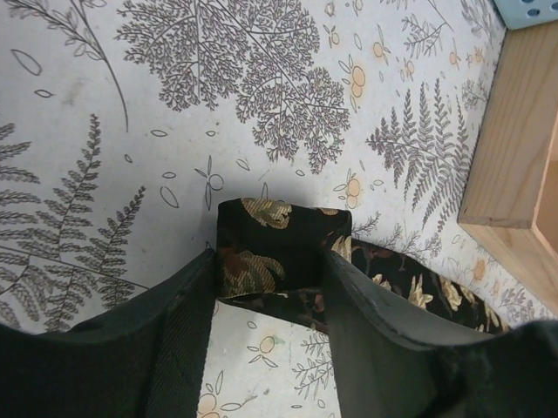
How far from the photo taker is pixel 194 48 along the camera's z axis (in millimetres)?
142

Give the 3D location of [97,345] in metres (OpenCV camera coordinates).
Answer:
(-0.025, 0.019, 0.050)

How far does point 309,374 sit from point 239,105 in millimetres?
137

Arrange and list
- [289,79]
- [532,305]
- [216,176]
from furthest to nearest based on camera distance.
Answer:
1. [532,305]
2. [289,79]
3. [216,176]

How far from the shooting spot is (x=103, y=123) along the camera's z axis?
0.123m

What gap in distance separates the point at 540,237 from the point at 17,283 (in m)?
0.300

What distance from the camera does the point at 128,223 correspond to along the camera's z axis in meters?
0.130

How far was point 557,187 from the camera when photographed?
0.350m

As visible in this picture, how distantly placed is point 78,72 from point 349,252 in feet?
0.385

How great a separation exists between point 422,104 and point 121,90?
0.191 metres

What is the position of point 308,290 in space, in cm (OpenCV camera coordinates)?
(1.1, 3.2, 14.9)

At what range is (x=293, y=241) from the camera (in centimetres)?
14.3

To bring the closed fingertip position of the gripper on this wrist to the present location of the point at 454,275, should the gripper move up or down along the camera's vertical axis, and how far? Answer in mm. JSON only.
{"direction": "down", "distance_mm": 31}

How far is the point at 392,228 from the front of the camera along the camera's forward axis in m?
0.233

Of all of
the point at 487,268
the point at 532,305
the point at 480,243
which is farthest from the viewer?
the point at 532,305

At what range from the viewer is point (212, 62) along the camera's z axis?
0.483 ft

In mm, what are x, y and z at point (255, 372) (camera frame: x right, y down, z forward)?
(-11, 75, 171)

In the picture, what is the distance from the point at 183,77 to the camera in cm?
14.0

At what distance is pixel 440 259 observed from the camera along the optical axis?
0.275m

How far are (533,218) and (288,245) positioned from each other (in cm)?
19.7

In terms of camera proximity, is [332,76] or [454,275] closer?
[332,76]

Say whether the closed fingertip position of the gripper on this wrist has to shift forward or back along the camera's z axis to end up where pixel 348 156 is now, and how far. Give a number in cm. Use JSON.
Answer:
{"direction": "forward", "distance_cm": 5.3}

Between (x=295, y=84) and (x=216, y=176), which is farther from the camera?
(x=295, y=84)

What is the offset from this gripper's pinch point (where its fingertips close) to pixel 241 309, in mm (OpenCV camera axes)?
(-12, 24, 15)

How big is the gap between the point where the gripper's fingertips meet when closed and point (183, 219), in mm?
37

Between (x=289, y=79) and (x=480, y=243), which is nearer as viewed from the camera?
(x=289, y=79)

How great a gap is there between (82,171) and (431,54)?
22.6cm
